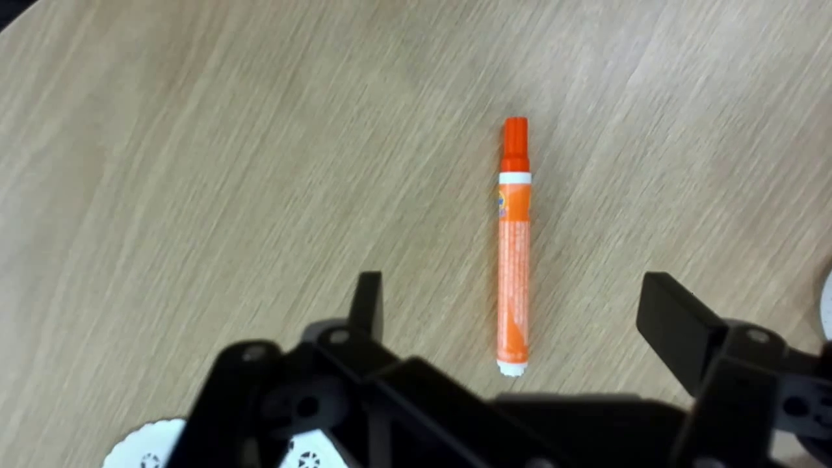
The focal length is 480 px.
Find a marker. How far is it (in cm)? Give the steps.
Pixel: (513, 259)
Opposite edges: (512, 376), (515, 117)
Size in pixels = √((515 - 512)² + (376 - 117)²) = 259 px
Physical size ≈ 13.1 cm
Depth = focal length · physical size / size in pixels = 480 · 13.1 / 259 = 24.3 cm
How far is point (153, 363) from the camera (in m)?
0.273
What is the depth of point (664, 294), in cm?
14.2
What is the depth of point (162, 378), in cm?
27.3
